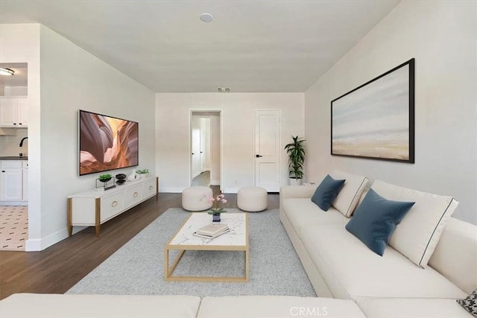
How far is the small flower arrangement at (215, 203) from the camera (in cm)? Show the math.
Edge pixels: (201, 200), (227, 200)
Physical span: about 29.0 cm
Span in pixels = 227 - 201 = 26 px
Focal length: about 210 px
Distance = focal length * physical span / span in pixels = 210 * 29.0 / 26 = 234.2 cm
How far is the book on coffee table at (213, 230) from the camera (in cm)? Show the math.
Edge pixels: (193, 234), (230, 229)
Physical span: about 35.9 cm
Span in pixels = sqrt((230 - 193)^2 + (234 - 229)^2) = 37 px
Distance = focal length * physical span / span in pixels = 210 * 35.9 / 37 = 203.8 cm
